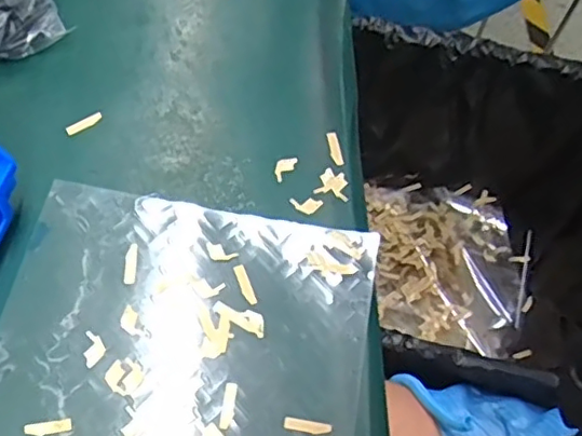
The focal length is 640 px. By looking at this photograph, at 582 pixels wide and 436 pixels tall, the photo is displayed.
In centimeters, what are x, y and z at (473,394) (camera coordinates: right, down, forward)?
(13.6, 13.3, 48.8)

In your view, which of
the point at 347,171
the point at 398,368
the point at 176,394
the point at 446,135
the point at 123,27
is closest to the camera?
the point at 176,394

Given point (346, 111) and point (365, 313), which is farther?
point (346, 111)

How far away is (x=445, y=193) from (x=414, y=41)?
215 millimetres

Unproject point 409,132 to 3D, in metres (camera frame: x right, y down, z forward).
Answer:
(0.131, -0.095, 0.728)

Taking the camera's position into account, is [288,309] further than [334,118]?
No

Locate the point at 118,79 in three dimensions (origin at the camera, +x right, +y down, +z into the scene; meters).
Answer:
(-0.105, -0.084, 0.382)

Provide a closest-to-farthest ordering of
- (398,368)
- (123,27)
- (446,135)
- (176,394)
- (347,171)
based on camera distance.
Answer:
(176,394) → (347,171) → (123,27) → (398,368) → (446,135)

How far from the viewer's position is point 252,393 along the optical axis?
0.999 ft

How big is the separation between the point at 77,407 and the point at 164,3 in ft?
0.865

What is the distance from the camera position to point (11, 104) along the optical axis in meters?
0.367

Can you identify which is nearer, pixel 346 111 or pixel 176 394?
pixel 176 394

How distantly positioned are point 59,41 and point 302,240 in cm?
20.0

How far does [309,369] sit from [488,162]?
49.5cm

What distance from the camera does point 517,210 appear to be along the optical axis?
741mm

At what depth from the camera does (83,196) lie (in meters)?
0.343

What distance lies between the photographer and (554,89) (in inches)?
24.12

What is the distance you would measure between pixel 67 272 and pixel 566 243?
50.4cm

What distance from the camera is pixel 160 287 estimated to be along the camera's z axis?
0.323 m

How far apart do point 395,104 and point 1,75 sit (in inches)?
17.16

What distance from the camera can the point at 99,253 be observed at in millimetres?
329

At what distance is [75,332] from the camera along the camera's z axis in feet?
1.009

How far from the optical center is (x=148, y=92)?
1.249 ft
